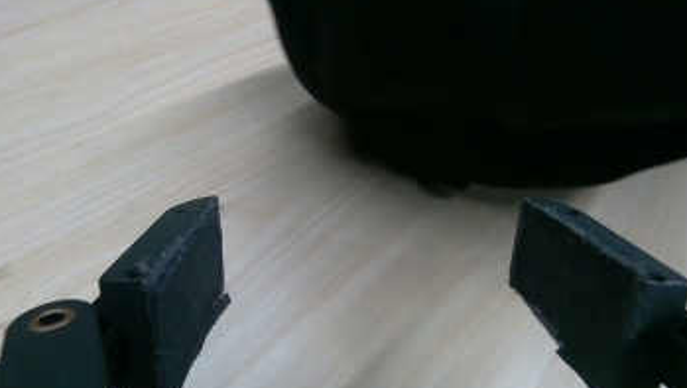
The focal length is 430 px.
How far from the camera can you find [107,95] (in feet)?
0.855

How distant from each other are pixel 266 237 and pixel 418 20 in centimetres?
11.5

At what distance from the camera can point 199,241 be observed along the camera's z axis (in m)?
0.085

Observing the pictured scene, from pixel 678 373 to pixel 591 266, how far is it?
20mm

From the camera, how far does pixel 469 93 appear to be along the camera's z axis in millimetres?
160

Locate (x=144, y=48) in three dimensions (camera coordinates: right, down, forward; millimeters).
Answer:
(-143, -105, 302)

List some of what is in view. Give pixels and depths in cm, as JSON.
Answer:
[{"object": "cap", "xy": [524, 58], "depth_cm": 14.4}]

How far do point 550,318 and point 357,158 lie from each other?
168 mm

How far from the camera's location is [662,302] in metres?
0.068

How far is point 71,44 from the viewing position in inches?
11.63

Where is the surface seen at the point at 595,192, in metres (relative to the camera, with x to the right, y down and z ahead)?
(0.146, -0.001, 0.252)

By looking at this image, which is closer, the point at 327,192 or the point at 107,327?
the point at 107,327

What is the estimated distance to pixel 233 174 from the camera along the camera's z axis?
0.228 metres

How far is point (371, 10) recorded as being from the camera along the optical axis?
152mm

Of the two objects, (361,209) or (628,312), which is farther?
(361,209)

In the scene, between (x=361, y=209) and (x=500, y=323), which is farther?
(x=361, y=209)

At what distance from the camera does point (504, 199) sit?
238 millimetres
